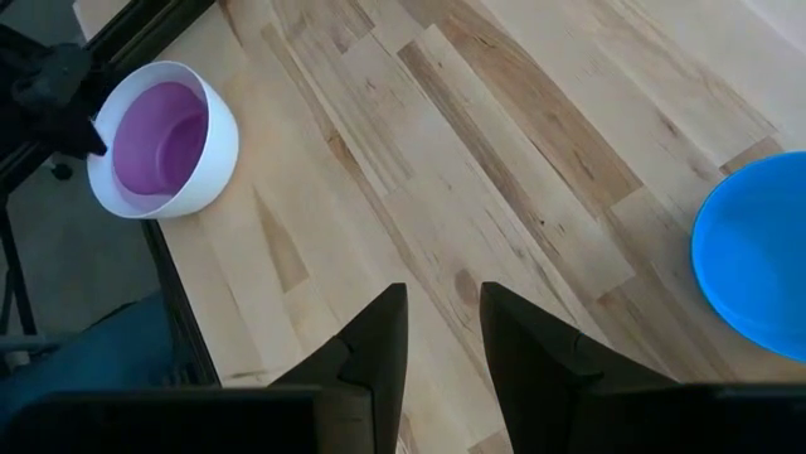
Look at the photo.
The white bowl at (130, 206) is roughly 0.161 m across.
Of the pair the blue bowl at (748, 237) and the white bowl at (130, 206), the one farther out is the white bowl.
The Euclidean distance from the white bowl at (130, 206) to the blue bowl at (748, 237) measures 0.527 m.
